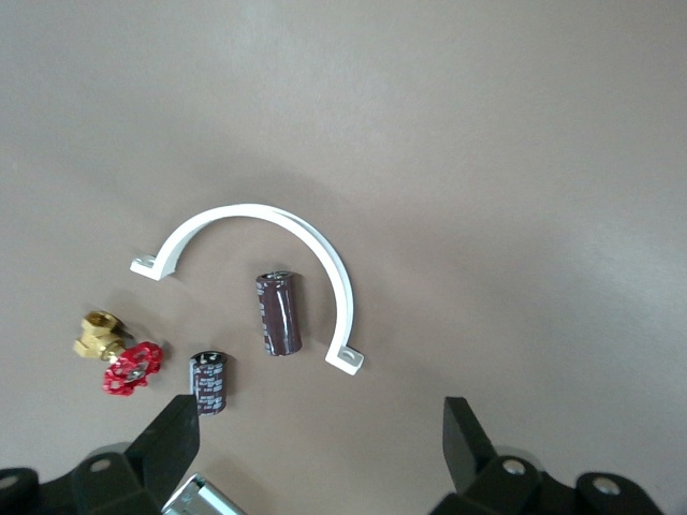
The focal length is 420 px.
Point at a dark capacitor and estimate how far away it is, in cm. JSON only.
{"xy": [277, 311], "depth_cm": 31.7}
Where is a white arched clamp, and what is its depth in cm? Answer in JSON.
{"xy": [258, 210], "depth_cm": 30.9}
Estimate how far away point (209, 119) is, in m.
0.32
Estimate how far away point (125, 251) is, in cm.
35.6
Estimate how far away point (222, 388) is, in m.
0.36
